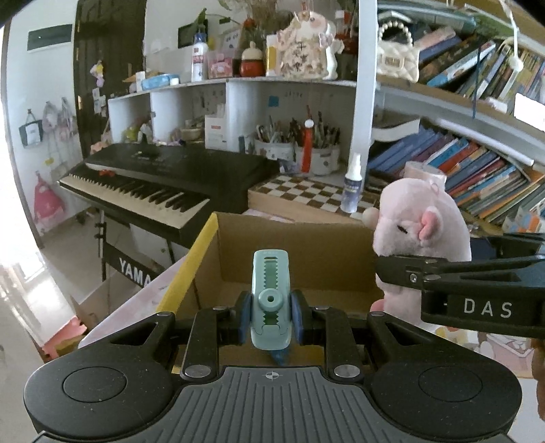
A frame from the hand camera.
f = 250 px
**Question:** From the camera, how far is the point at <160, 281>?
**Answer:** Approximately 36.8 centimetres

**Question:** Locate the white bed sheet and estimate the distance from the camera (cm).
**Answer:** No white bed sheet in this image

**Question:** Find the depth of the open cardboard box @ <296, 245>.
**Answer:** Approximately 32.8 centimetres

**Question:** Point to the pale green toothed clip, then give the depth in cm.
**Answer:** <271, 296>, 13.6 centimetres

